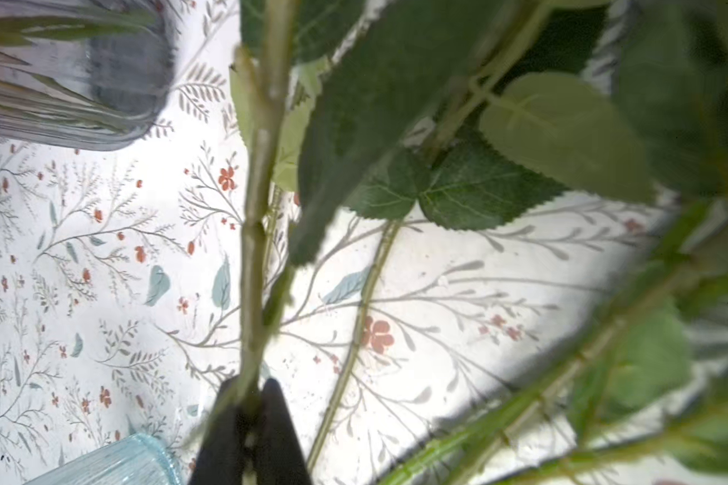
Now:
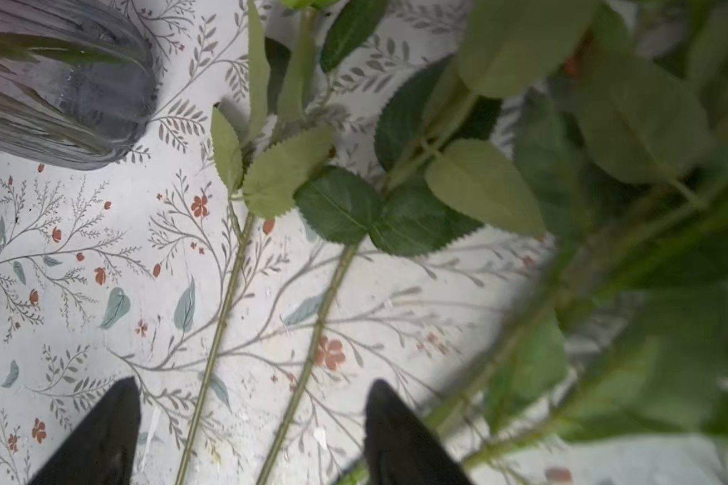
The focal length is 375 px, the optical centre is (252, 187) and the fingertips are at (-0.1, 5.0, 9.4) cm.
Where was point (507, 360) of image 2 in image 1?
[600, 357]
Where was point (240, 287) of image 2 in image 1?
[275, 263]
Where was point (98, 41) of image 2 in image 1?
[103, 12]
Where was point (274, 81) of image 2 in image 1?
[292, 28]
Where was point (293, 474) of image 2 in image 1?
[342, 457]
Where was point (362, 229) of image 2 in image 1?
[406, 201]
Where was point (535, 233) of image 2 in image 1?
[641, 196]
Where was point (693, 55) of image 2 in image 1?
out of view
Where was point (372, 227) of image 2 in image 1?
[422, 196]
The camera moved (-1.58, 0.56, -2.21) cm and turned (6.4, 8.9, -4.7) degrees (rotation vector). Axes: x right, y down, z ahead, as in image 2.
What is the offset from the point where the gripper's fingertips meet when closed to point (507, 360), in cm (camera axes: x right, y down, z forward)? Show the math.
In image 1: (600, 357)
Lens distortion: small
Corrected for the turn = (600, 357) rotated by (-6.4, -8.9, 4.7) degrees = (506, 411)
Disparity in y = 411 - 360 = 51 px
Pixels from centre = 411 - 187 = 224 px
Depth = (focal length * move down - pixels from centre * move ahead) / disparity = (375 * 0.56 - 224 * (-2.21)) / 51 = (210 - (-495.04)) / 51 = 705.04 / 51 = 13.8 cm
Right of the camera ≈ 9.4 cm
Down from the camera ≈ 6.0 cm
From the fingertips = (right, down, depth) - fingertips = (9.4, 6.0, 13.8) - (-0.1, 5.0, 9.4) = (9.5, 1.0, 4.4) cm
Would the fingertips close on that exact spot? no
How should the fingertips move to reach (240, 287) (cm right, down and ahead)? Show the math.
In image 1: (275, 263)
Lens distortion: small
Corrected for the turn = (275, 263) rotated by (-6.4, -8.9, 4.7) degrees = (208, 308)
Disparity in x = 208 - 240 = -32 px
Pixels from centre = 208 - 252 = -44 px
Depth = (focal length * move right - pixels from centre * move ahead) / disparity = (375 * (-1.58) - (-44) * (-2.21)) / (-32) = (-592.5 - 97.24) / (-32) = -689.74 / (-32) = 21.6 cm
Right of the camera ≈ -0.7 cm
Down from the camera ≈ 5.4 cm
From the fingertips = (right, down, depth) - fingertips = (-0.7, 5.4, 21.6) - (-0.1, 5.0, 9.4) = (-0.6, 0.4, 12.2) cm
Would the fingertips close on that exact spot? no
